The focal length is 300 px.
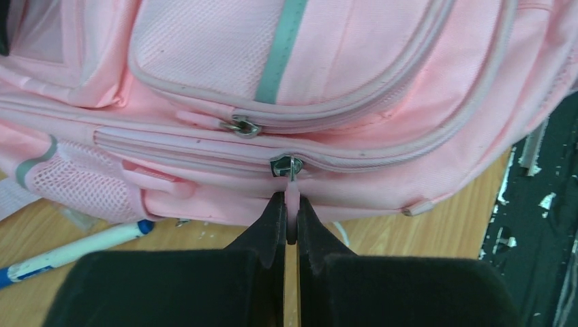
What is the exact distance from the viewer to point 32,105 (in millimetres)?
160

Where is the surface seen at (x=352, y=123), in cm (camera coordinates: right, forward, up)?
(2.6, 13.5, 2.0)

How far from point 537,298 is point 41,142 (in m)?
0.360

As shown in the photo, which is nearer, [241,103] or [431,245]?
[241,103]

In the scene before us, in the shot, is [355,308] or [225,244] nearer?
[355,308]

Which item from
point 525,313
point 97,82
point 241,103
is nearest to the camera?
point 241,103

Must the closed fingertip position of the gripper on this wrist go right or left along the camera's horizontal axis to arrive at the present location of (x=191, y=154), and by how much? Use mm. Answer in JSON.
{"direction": "left", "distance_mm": 51}

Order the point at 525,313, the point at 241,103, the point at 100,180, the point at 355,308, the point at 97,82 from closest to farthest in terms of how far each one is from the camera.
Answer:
the point at 355,308 → the point at 241,103 → the point at 97,82 → the point at 100,180 → the point at 525,313

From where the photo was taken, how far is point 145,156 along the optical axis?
15.3cm

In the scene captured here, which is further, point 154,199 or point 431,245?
point 431,245

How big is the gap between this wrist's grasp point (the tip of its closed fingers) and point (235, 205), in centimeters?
4.0

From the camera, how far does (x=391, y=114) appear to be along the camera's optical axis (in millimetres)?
133

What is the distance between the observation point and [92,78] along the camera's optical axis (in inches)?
5.87

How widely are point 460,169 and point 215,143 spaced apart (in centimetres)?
11.6

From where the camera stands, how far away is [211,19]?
0.425 ft

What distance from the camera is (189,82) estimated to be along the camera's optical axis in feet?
0.436

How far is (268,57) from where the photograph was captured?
0.128m

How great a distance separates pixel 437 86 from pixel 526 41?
0.164 feet

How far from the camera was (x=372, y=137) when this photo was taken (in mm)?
134

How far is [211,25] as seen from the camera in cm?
13.0

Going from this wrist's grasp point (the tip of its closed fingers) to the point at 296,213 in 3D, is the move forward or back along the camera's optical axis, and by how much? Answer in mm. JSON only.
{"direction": "back", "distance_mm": 29}

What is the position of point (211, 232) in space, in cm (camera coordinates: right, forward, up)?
(-6.7, 23.9, -5.4)

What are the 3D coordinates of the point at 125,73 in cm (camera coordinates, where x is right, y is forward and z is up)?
(-9.0, 15.4, 4.9)

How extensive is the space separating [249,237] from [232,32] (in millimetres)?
91

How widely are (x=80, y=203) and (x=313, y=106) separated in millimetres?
149

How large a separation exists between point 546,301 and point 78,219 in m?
0.376

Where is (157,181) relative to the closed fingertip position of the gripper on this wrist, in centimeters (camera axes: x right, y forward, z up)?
(-7.5, 1.3, 1.0)
